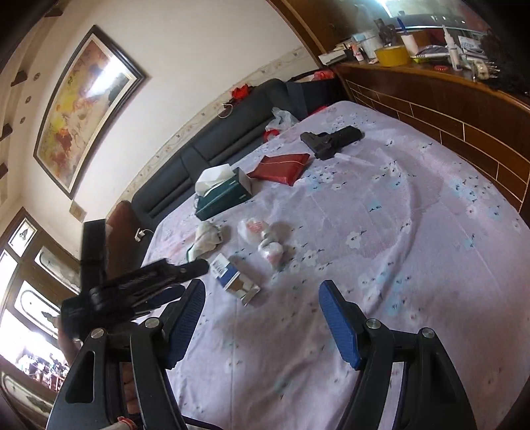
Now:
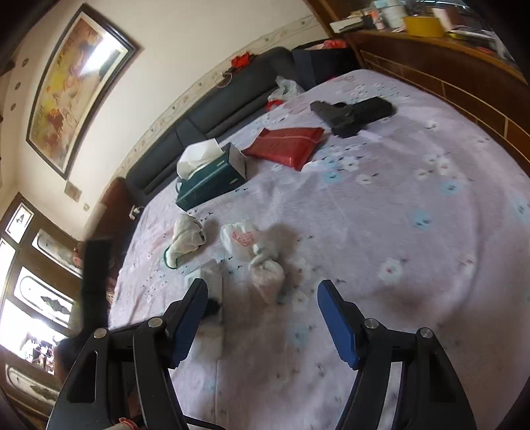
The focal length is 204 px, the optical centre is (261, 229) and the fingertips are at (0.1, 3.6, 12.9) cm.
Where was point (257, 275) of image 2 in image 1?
[265, 251]
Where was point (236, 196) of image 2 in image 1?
[245, 207]
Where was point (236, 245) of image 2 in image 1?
[249, 233]
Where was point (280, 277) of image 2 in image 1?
[280, 250]
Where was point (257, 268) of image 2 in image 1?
[265, 248]
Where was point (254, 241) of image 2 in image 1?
[262, 229]
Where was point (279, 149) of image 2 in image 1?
[276, 171]
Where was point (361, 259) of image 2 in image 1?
[334, 235]
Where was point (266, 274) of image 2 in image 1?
[271, 249]
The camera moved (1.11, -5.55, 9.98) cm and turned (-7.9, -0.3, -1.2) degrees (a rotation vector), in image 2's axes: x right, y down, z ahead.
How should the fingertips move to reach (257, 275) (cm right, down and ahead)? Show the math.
Match in image 1: (265, 251)
Lens distortion: small
Without the rotation = (265, 251) rotated by (7.9, 0.3, 1.2) degrees = (266, 223)
Parallax in y = 223 - 275 = -52 px
Pixels from centre = 223 - 229 = -6 px
Depth = (focal length * move down - pixels from centre * move ahead) / parallax = (204 * (-5.55) - (-6) * 9.98) / (-52) = (-1132.2 - (-59.88)) / (-52) = -1072.32 / (-52) = 20.6 cm
Right of the camera = (x - centre x) * depth / focal length = (257 - 261) * 20.6 / 204 = -0.4 cm
Down from the camera = (y - centre y) * depth / focal length = (275 - 229) * 20.6 / 204 = 4.6 cm
Offset = (right, down, depth) - fingertips = (-0.4, 4.6, 20.6) - (0.1, 3.6, 12.9) = (-0.5, 1.0, 7.7) cm
Would the fingertips close on that exact spot? no
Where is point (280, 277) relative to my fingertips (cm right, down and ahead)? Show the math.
Match in image 1: (280, 250)
Lens distortion: small
Without the rotation = (280, 250) rotated by (7.9, 0.3, 1.2) degrees = (281, 222)
Parallax in y = 222 - 277 = -55 px
Pixels from centre = 222 - 229 = -7 px
Depth = (focal length * move down - pixels from centre * move ahead) / parallax = (204 * (-5.55) - (-7) * 9.98) / (-55) = (-1132.2 - (-69.86)) / (-55) = -1062.34 / (-55) = 19.3 cm
Right of the camera = (x - centre x) * depth / focal length = (280 - 261) * 19.3 / 204 = 1.8 cm
Down from the camera = (y - centre y) * depth / focal length = (277 - 229) * 19.3 / 204 = 4.5 cm
Offset = (right, down, depth) - fingertips = (1.8, 4.5, 19.3) - (0.1, 3.6, 12.9) = (1.7, 0.9, 6.4) cm
Would the fingertips close on that exact spot? no
